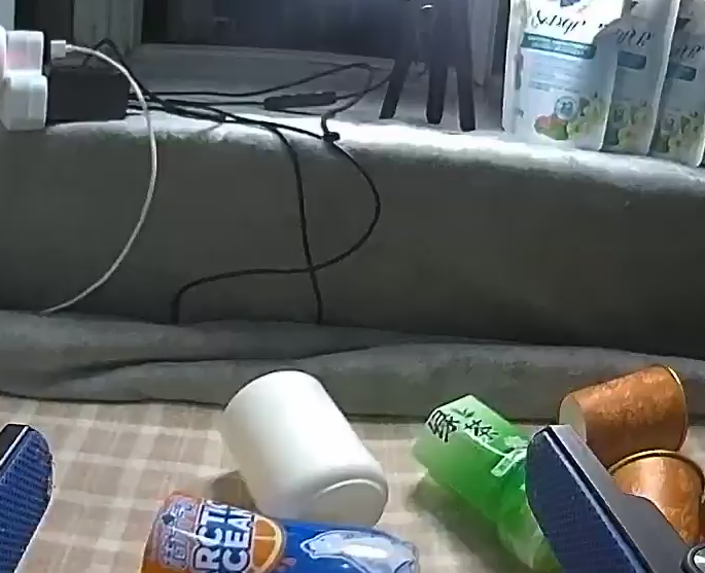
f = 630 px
> Is pixel (296, 312) less than 11 inches out from the lens? Reply YES or NO.
NO
> is pixel (421, 65) nearer to camera compared to pixel (190, 424)
Reply YES or NO.
NO
> what depth is pixel (104, 236) at
17.8 inches
> Pixel (95, 251) — depth?
18.0 inches
> For the log: distance between pixel (104, 236) and pixel (296, 312)?
6.2 inches
